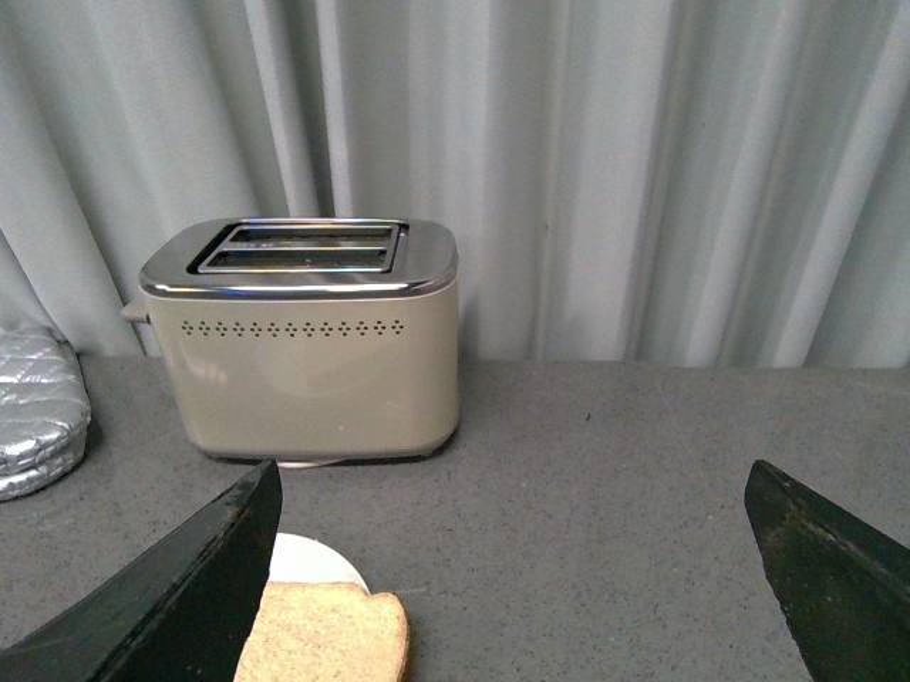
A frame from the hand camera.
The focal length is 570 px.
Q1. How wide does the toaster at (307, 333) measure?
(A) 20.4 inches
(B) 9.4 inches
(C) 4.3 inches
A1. B

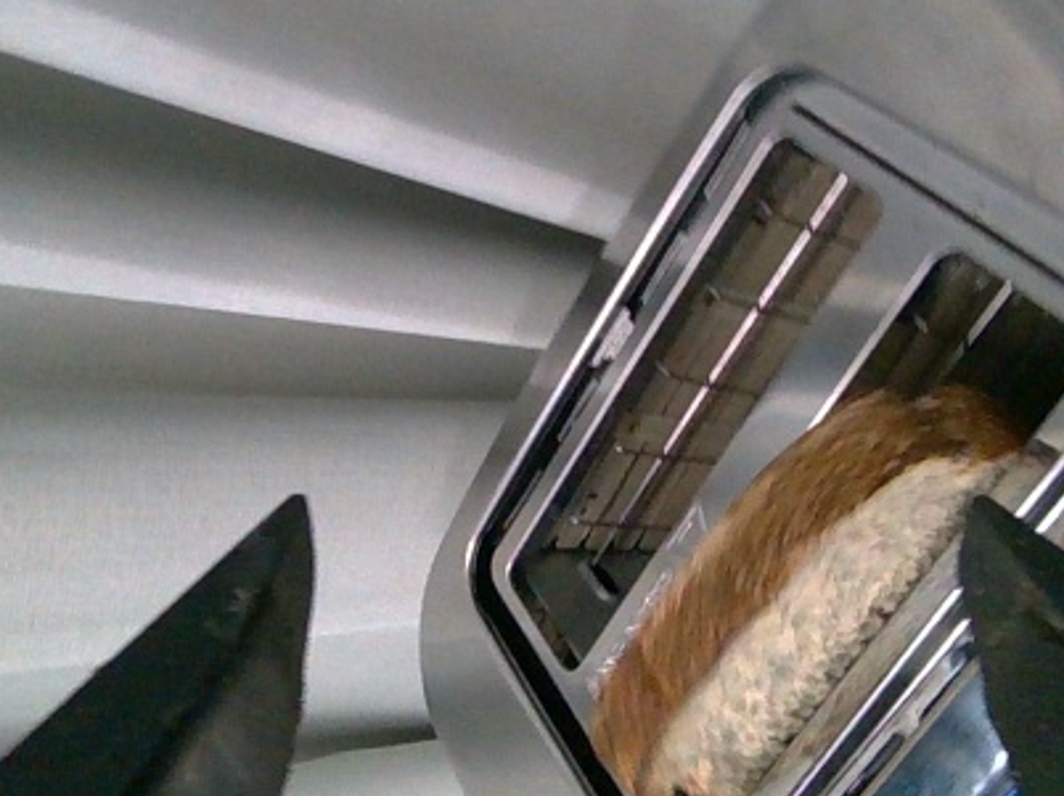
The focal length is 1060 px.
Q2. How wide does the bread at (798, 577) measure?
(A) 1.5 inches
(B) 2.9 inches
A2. A

